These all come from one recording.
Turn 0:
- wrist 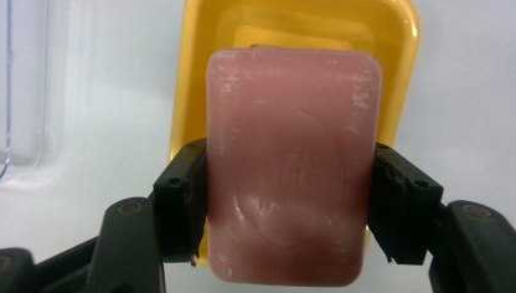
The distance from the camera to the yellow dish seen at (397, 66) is 4 in.
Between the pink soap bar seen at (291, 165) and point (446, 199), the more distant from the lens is point (446, 199).
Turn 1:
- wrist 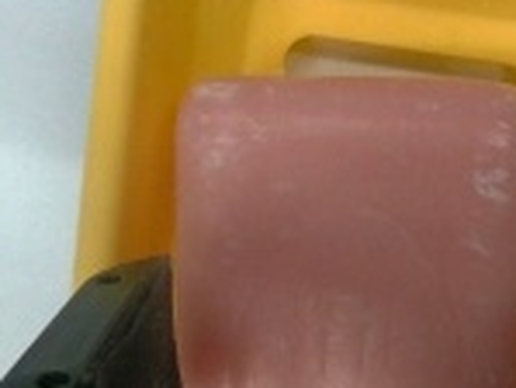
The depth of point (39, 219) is 6 in.
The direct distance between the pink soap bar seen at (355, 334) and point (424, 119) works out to 1 in.
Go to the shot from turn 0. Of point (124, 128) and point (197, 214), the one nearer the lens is point (197, 214).
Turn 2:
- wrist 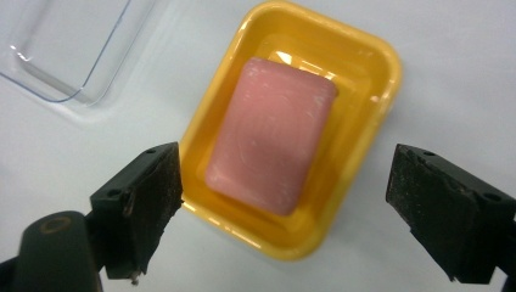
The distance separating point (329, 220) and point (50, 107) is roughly 9 in.
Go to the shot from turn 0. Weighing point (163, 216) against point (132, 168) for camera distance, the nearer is point (163, 216).
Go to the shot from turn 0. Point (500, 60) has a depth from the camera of 5 in.
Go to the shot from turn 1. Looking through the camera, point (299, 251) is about 4 in away.
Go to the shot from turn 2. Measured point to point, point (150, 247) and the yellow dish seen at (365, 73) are 6 in apart.
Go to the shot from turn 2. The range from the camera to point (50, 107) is 8 in.
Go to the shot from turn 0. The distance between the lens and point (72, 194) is 6 in.
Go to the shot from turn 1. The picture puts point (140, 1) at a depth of 4 in.
